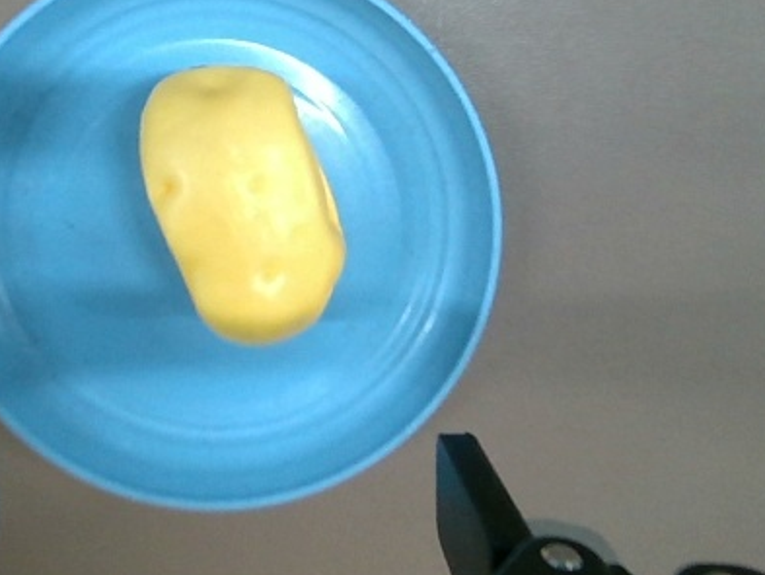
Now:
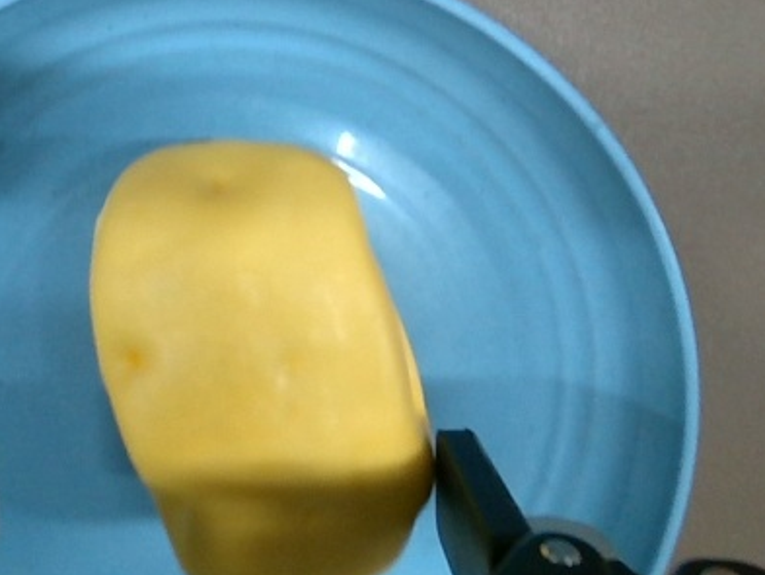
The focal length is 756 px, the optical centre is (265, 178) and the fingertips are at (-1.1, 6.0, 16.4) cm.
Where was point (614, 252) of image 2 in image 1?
[453, 135]
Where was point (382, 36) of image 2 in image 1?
[308, 1]
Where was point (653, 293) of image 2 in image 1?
[475, 160]
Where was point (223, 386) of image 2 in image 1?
[218, 197]
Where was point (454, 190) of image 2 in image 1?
[357, 97]
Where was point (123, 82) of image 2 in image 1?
[148, 35]
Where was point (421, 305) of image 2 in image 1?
[340, 172]
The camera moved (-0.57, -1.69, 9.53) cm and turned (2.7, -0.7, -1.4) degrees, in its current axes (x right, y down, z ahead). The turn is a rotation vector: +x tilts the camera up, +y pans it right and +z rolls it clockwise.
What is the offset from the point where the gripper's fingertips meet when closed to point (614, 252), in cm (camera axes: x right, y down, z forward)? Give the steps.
Match in image 1: (453, 135)
Lens distortion: small
Without the rotation = (453, 135) rotated by (-2.7, 0.7, 1.4) degrees = (463, 175)
Shift in x = 463 - 614 = -151 px
Pixels from centre = 463 - 265 = 198 px
Depth = (focal length · move right - pixels from centre · move ahead) / shift = (756 · (-0.57) - 198 · 9.53) / (-151) = (-430.92 - 1886.94) / (-151) = -2317.86 / (-151) = 15.4 cm
Right of the camera = (x - centre x) · depth / focal length = (614 - 265) · 15.4 / 756 = 7.1 cm
Down from the camera = (y - centre y) · depth / focal length = (252 - 178) · 15.4 / 756 = 1.5 cm
Offset = (right, down, depth) - fingertips = (7.1, 1.5, 15.4) - (-1.1, 6.0, 16.4) = (8.2, -4.5, -1.0) cm
Would closing now pinch that exact spot? no
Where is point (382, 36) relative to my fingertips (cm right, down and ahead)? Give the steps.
Match in image 1: (308, 1)
Lens distortion: small
Without the rotation = (308, 1) rotated by (-2.7, 0.7, 1.4) degrees = (321, 39)
Shift in x = 321 - 382 = -61 px
Pixels from centre = 321 - 265 = 56 px
Depth = (focal length · move right - pixels from centre · move ahead) / shift = (756 · (-0.57) - 56 · 9.53) / (-61) = (-430.92 - 533.68) / (-61) = -964.6 / (-61) = 15.8 cm
Right of the camera = (x - centre x) · depth / focal length = (382 - 265) · 15.8 / 756 = 2.4 cm
Down from the camera = (y - centre y) · depth / focal length = (36 - 178) · 15.8 / 756 = -3.0 cm
Offset = (right, down, depth) - fingertips = (2.4, -3.0, 15.8) - (-1.1, 6.0, 16.4) = (3.5, -9.0, -0.6) cm
Would closing now pinch that exact spot? no
